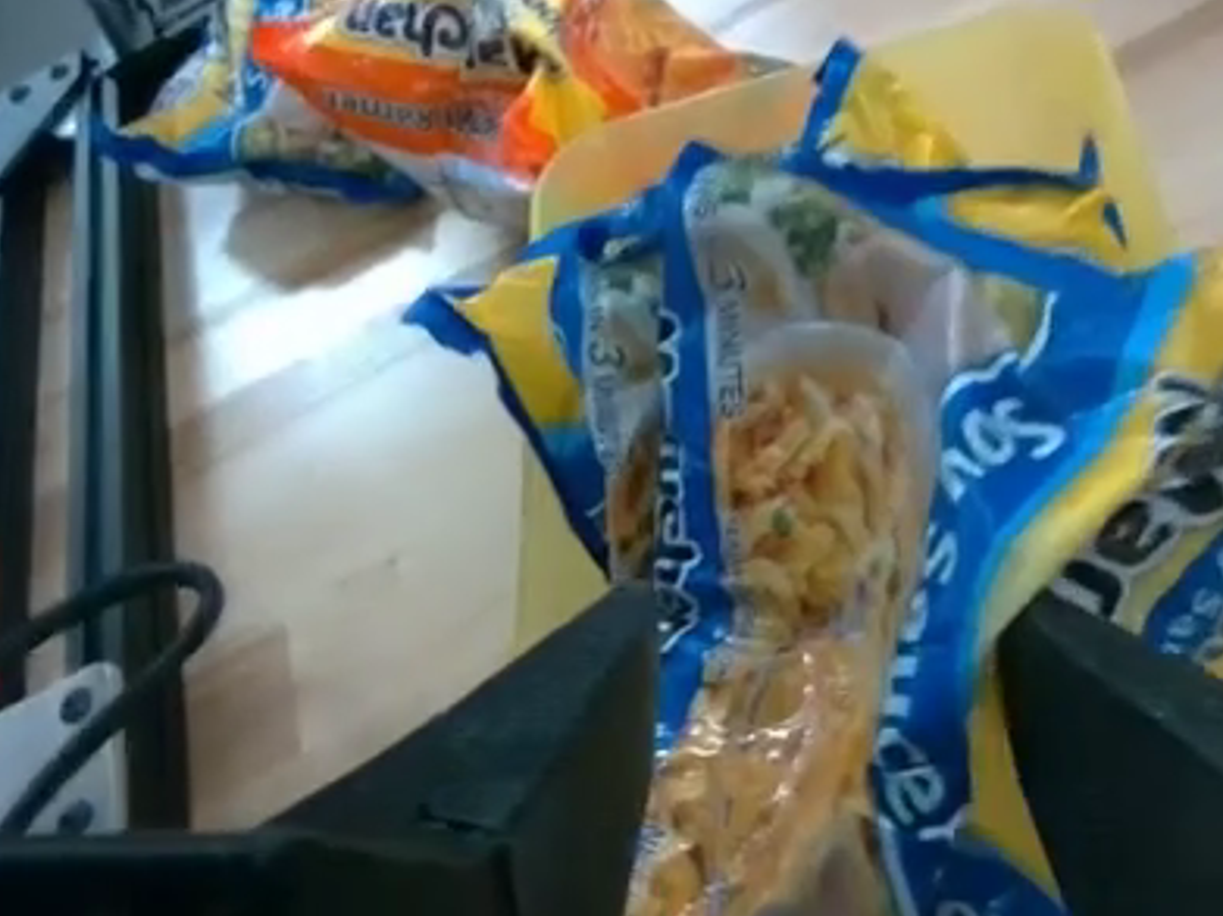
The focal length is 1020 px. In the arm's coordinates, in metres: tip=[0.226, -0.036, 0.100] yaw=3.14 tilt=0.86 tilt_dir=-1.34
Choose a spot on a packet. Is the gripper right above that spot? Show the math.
Packet: at (489, 54)
Going straight down, the gripper lands at: (842, 644)
Error right in the image ≈ -0.097 m
Error up in the image ≈ 0.188 m
Image right, in the arm's axes = (cos(yaw), sin(yaw)) = (cos(3.14), sin(3.14)) = (-1.000, 0.002)
Image up, in the arm's axes = (-sin(yaw), cos(yaw)) = (-0.002, -1.000)
Move = error right × image right + error up × image up = -0.097 × (-1.000, 0.002) + 0.188 × (-0.002, -1.000) = (0.097, -0.188) m
New position = tip + move = (0.226, -0.036) + (0.097, -0.188) = (0.323, -0.224) m
Distance to move = √(0.097² + (-0.188)²) = 0.212 m
Lined up (within 0.02 m)? 0.212 ≥ 0.02, so no
